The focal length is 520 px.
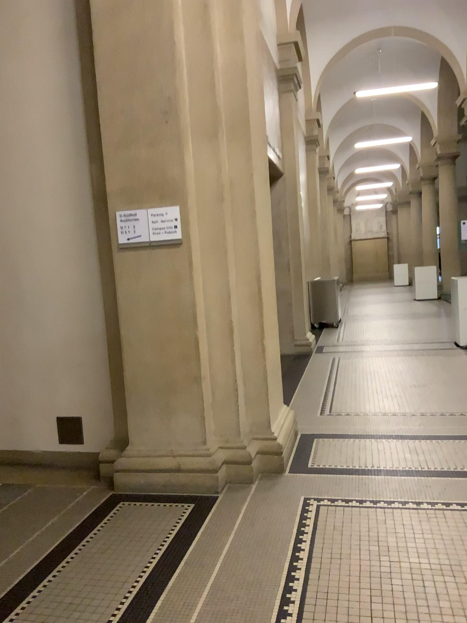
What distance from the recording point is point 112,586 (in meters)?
2.35

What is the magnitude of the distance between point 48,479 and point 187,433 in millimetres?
1151

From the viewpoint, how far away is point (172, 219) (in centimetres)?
326

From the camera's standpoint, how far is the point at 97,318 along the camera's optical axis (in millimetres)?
3787

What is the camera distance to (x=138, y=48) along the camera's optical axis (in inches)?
126

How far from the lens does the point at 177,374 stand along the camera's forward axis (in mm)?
3375

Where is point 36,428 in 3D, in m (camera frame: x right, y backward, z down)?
(-1.51, -3.99, 0.91)

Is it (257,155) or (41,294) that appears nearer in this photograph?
(257,155)

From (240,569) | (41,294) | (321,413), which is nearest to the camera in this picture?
(240,569)

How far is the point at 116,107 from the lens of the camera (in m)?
3.28

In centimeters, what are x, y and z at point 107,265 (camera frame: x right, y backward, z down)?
(-90, -367, -31)

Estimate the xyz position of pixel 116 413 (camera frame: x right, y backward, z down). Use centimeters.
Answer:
(-85, -377, 75)

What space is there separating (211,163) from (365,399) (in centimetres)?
279

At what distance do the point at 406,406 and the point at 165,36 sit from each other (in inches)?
139

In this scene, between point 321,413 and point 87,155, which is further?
point 321,413

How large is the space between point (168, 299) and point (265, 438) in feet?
3.93

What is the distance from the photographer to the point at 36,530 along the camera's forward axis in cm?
292

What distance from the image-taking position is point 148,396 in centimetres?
341

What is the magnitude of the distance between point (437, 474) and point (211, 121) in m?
2.66

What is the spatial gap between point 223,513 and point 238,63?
9.25ft

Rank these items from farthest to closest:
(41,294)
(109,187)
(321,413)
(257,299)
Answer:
(321,413) → (41,294) → (257,299) → (109,187)

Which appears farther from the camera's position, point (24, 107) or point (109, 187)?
point (24, 107)

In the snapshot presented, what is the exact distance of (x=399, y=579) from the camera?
2.26 meters
